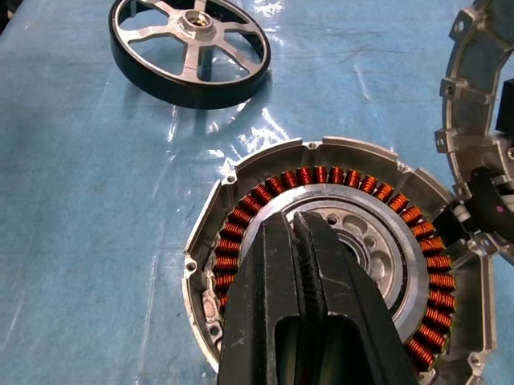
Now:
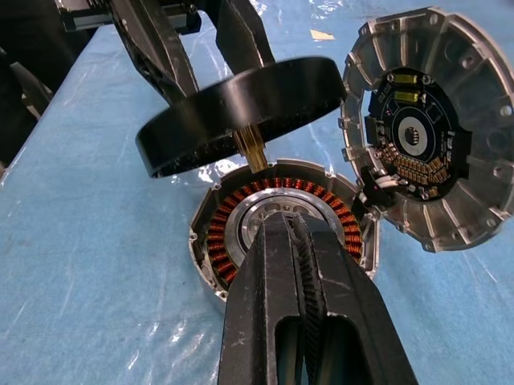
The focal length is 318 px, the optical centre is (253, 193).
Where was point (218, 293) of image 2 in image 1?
hidden
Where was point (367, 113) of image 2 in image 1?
[511, 76]
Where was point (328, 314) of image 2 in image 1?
on the gripper
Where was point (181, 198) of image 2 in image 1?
[178, 179]
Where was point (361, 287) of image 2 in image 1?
on the gripper
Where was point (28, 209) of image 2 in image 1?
out of view
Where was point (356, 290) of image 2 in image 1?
on the gripper
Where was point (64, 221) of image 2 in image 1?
[15, 205]
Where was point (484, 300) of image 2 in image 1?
out of view
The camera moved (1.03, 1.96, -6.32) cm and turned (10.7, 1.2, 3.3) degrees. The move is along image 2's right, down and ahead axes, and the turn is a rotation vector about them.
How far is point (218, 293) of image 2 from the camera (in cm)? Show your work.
Match in image 1: hidden, so can't triangulate
Depth ≈ 13.9 cm
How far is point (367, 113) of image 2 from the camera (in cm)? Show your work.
Match in image 1: (511, 76)
Lens distortion: small
Without the rotation = (511, 76) rotated by (-10.7, -1.2, -3.3) degrees = (482, 128)
Parallax in x = 482 - 367 = 115 px
Pixels from centre = 482 - 253 = 229 px
Depth = (focal length × move right - pixels from centre × move ahead) / parallax = (318 × 1.03 - 229 × (-6.32)) / 115 = (327.54 - (-1447.28)) / 115 = 1774.82 / 115 = 15.4 cm
